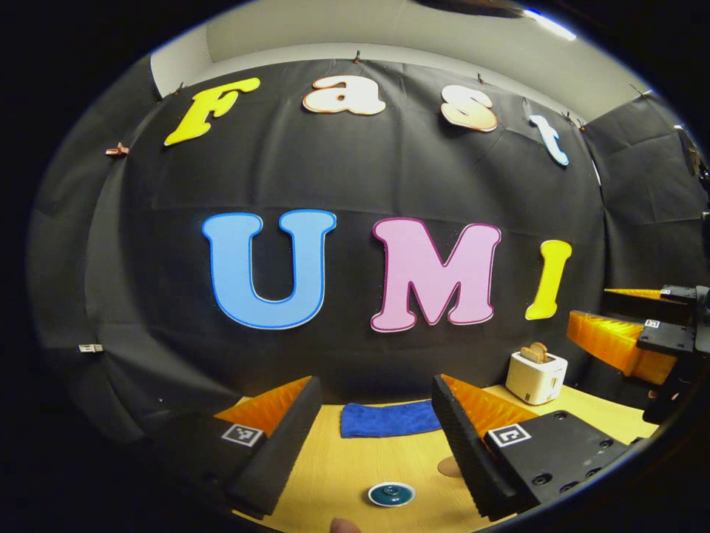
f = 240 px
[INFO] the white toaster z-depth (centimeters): 45.9
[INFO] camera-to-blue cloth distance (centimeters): 53.6
